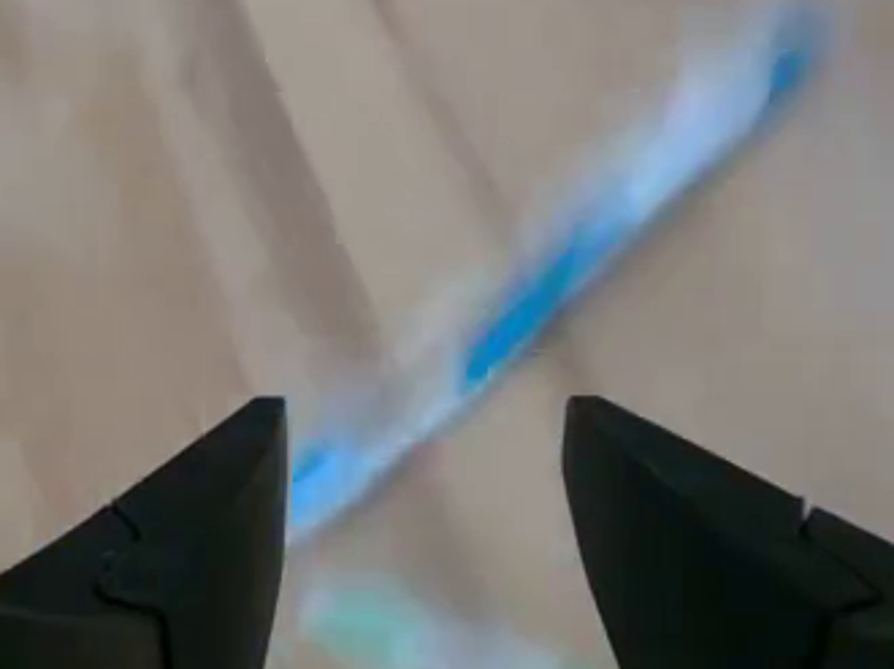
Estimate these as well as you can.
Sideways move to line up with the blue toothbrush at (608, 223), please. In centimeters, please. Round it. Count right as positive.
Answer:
+6
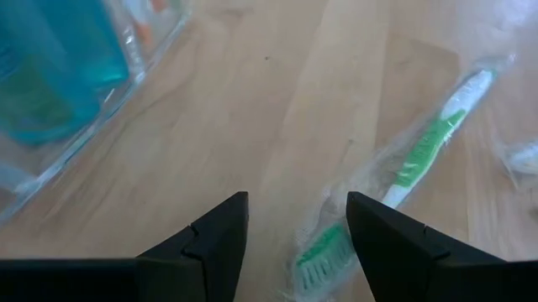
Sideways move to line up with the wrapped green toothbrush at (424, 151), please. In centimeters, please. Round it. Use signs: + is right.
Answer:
+6
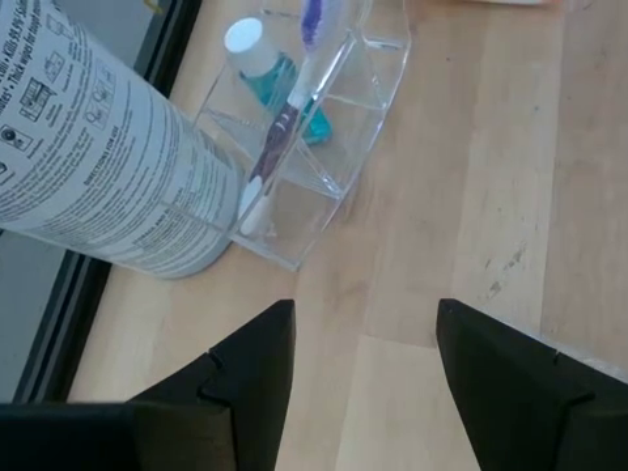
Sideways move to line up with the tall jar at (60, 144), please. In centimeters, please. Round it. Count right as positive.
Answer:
-12
